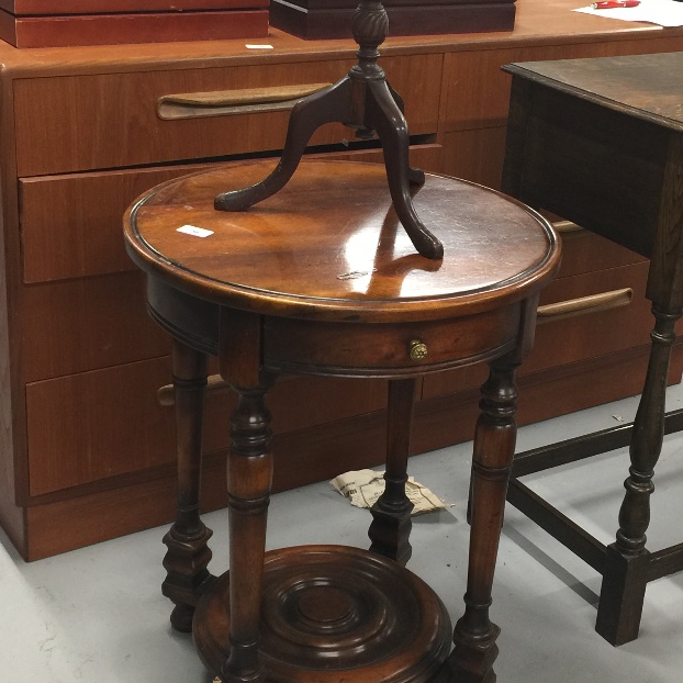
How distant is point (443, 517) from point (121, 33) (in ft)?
3.53

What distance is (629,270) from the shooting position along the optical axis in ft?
8.35

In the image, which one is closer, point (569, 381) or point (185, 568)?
point (185, 568)

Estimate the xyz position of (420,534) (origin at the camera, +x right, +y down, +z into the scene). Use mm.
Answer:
(148, 361, 2205)

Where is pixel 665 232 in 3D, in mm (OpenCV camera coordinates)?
(488, -164, 1732)

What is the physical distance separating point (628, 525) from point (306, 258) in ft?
2.65

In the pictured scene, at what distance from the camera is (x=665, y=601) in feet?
6.80

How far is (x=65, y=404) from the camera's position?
1.96 m

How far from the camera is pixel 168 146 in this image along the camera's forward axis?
1.87 m

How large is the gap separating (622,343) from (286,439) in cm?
86

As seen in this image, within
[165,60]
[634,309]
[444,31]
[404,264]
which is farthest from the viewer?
[634,309]

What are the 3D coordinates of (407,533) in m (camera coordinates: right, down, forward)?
(0.12, 0.33, 2.04)

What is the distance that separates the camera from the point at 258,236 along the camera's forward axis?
1.50m

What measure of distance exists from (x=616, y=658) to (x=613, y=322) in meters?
0.90

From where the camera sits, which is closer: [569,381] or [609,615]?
[609,615]

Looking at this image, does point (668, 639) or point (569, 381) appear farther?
point (569, 381)

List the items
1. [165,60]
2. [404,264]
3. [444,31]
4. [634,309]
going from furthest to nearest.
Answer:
[634,309], [444,31], [165,60], [404,264]

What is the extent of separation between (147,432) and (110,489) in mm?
126

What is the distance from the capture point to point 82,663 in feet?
6.03

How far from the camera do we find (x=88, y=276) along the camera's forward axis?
1883 mm

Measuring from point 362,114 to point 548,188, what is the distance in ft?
1.94

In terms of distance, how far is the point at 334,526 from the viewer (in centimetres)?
220

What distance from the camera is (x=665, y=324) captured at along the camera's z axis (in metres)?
1.78
